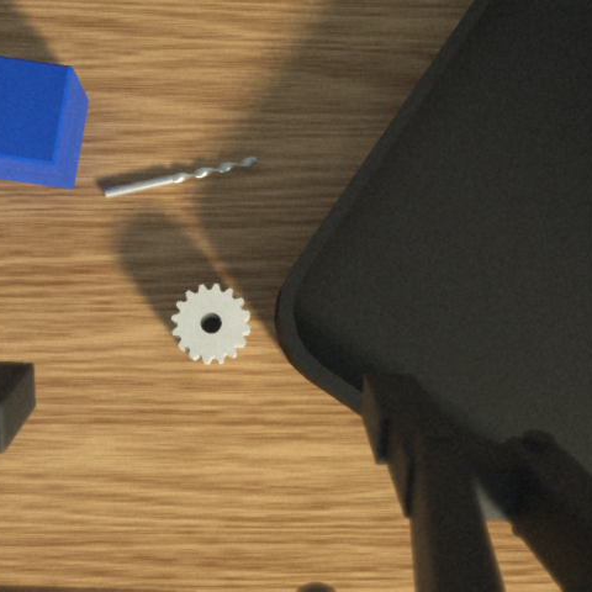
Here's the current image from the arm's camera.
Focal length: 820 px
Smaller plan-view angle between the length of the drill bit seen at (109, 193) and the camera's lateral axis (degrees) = 14
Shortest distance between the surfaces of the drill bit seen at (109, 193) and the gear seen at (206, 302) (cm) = 4.5
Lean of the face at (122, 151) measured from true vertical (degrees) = 90
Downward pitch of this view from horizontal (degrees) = 82
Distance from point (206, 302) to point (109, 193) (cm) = 6.3
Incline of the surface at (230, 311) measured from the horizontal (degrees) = 0
